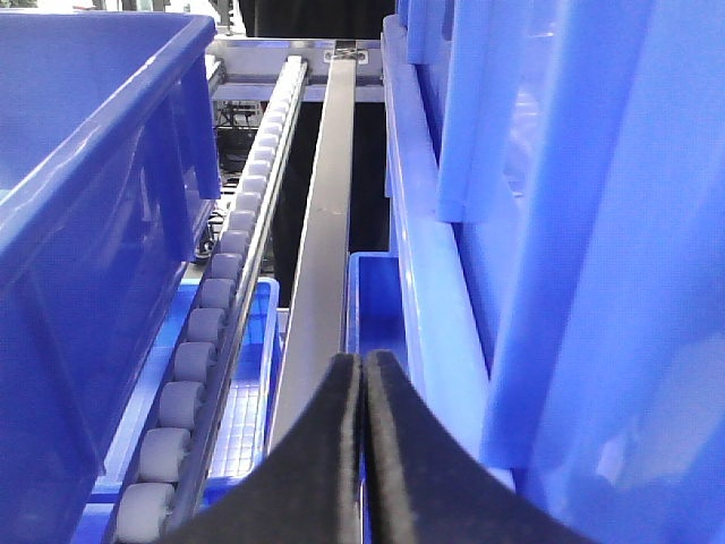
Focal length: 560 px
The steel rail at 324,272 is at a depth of 437 millimetres.
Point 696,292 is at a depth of 99 millimetres.
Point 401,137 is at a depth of 314 millimetres.
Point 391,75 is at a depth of 419 millimetres.
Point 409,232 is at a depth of 236 millimetres.
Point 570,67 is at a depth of 119 millimetres.
